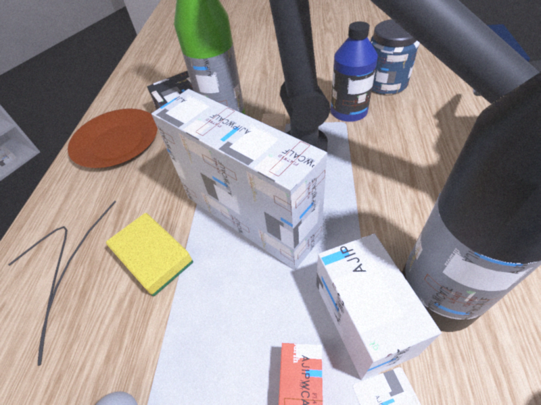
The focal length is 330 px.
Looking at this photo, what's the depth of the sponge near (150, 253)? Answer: ~41.9 cm
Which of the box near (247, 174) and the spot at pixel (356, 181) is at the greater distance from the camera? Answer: the spot at pixel (356, 181)
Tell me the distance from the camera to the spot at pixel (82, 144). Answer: ~59.4 cm
